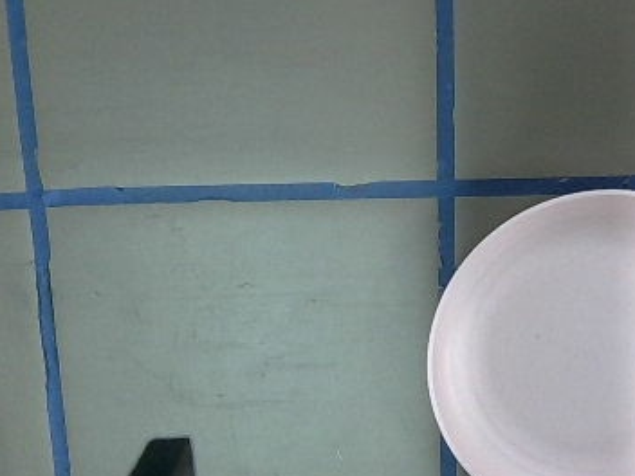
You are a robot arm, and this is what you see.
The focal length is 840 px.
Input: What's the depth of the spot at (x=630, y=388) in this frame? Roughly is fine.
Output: 19 in.
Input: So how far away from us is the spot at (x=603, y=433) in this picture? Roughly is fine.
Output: 19 in.
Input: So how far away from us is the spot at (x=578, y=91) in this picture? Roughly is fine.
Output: 18 in.
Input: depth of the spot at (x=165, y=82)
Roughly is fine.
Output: 19 in.
